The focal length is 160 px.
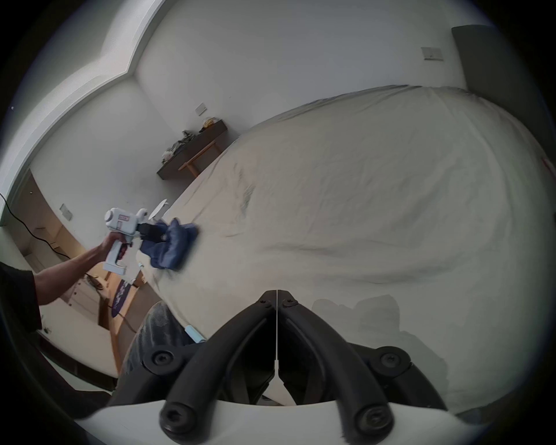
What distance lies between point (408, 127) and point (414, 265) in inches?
16.88

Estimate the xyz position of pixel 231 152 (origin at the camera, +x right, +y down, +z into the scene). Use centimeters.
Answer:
(-30.3, -45.8, 98.8)

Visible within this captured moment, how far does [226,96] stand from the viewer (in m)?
1.252

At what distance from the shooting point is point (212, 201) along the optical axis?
567 millimetres

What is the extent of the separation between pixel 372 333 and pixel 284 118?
1.247 meters

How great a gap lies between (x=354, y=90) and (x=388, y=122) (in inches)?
32.66

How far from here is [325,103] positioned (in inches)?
34.80

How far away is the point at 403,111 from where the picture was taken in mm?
400

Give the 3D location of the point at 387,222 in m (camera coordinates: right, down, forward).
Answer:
(0.161, 0.000, 0.209)

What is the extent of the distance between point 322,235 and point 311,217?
0.155 feet

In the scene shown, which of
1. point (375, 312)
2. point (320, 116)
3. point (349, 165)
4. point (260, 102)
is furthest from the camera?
point (260, 102)

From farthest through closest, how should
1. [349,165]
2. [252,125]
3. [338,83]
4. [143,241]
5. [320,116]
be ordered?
[252,125] > [338,83] > [320,116] > [143,241] > [349,165]

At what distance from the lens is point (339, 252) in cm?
22.0

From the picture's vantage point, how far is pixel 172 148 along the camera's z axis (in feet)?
5.165

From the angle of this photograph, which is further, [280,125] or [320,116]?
[280,125]

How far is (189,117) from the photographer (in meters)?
1.565

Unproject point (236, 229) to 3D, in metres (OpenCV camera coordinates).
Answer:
(-0.098, 0.015, 0.377)

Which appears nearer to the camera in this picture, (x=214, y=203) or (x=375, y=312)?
(x=375, y=312)

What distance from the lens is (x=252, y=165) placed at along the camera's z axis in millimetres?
616

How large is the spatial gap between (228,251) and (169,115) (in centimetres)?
239.3

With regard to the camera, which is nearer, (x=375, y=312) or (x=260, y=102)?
(x=375, y=312)

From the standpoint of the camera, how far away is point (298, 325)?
69 millimetres

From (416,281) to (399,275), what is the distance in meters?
0.024
